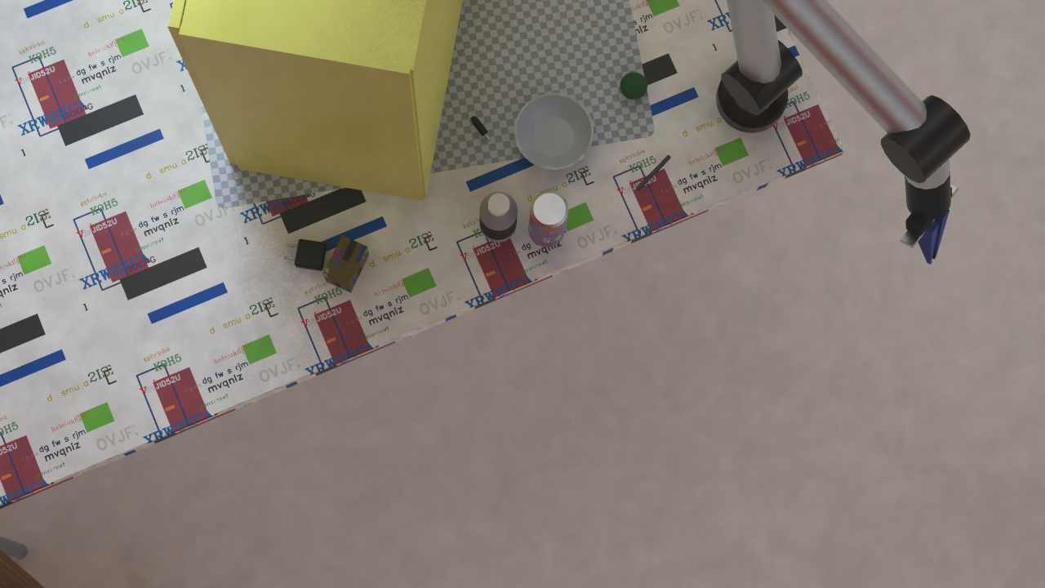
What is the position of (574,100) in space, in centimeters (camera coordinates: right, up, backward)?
(7.5, 27.9, -309.7)

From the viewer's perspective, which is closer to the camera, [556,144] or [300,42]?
[300,42]

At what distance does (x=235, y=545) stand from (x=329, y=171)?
100.6cm

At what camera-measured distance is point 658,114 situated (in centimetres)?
313.1

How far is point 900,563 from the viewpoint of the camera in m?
3.802

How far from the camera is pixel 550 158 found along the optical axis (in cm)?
310.8

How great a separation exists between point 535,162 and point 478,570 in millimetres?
980

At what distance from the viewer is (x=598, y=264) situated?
153.21 inches

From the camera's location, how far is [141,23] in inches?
123.65

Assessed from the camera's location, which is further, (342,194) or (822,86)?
(822,86)

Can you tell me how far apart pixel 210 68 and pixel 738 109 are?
2.801 ft

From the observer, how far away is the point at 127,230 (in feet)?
10.113

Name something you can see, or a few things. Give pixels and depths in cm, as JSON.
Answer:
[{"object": "bowl", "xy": [553, 131], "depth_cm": 311.8}]

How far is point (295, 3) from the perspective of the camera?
2.486m

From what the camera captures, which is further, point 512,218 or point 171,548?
point 171,548

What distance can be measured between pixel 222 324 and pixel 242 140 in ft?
0.944

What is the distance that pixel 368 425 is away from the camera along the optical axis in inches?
150.70

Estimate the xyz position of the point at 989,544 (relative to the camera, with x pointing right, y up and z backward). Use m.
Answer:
(0.830, -0.445, -3.811)
